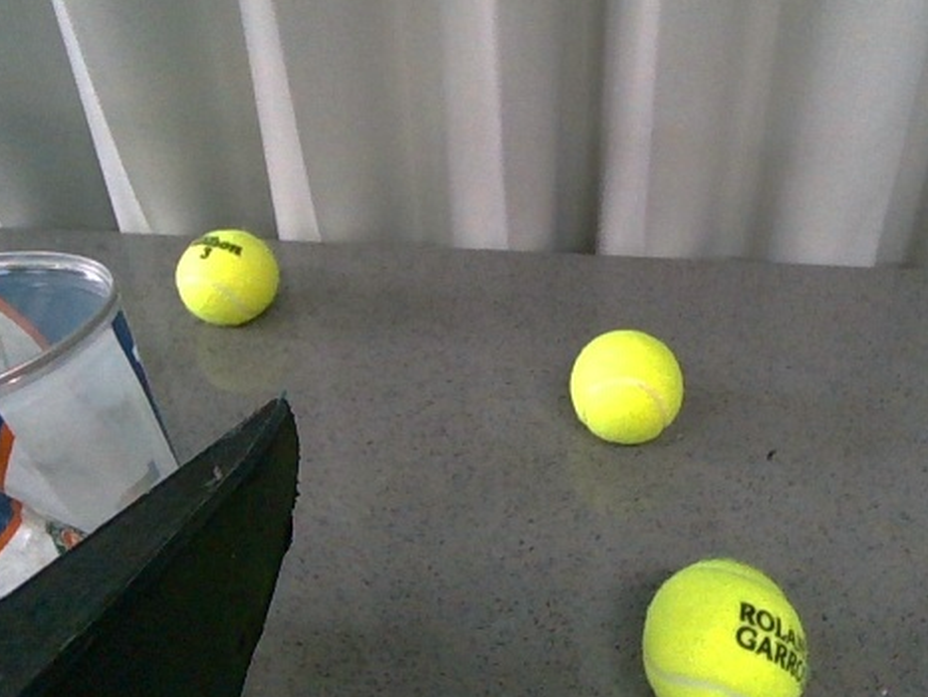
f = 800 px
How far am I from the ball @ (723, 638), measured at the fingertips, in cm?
Roughly 25 cm.
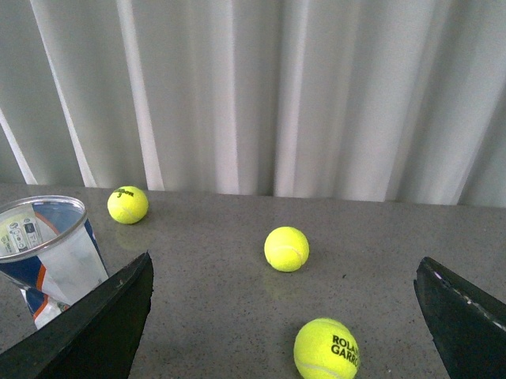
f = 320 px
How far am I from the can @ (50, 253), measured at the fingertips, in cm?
Roughly 20 cm.
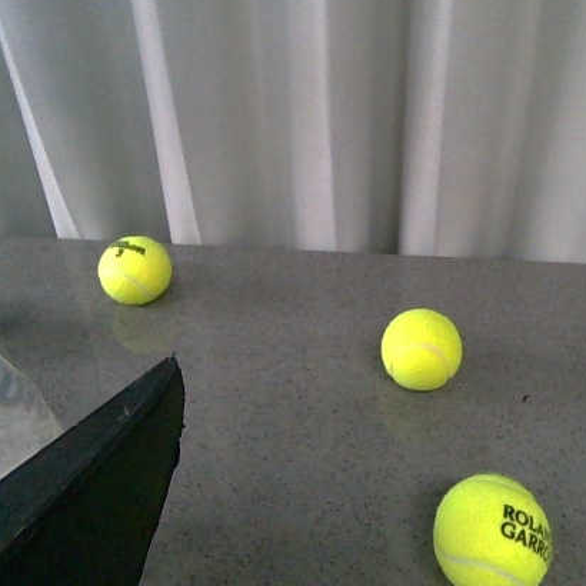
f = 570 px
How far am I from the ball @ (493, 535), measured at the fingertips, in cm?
Roughly 25 cm.
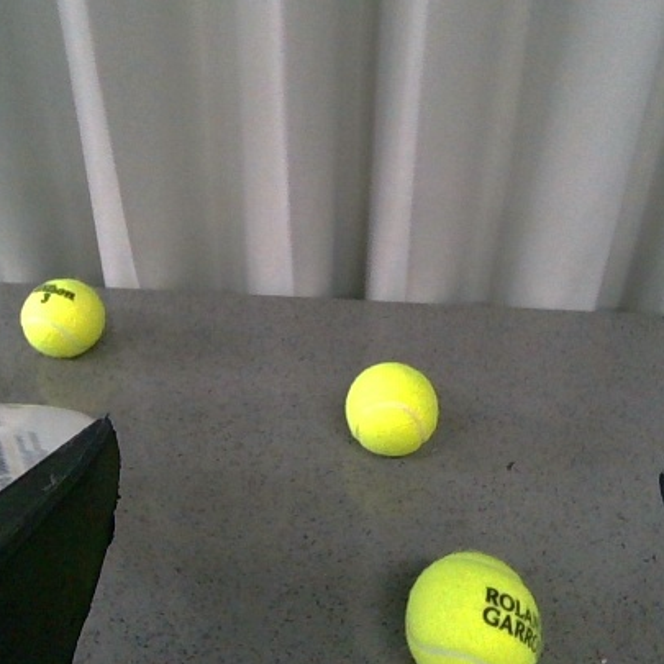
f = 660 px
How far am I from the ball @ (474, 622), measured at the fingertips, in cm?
Roughly 25 cm.
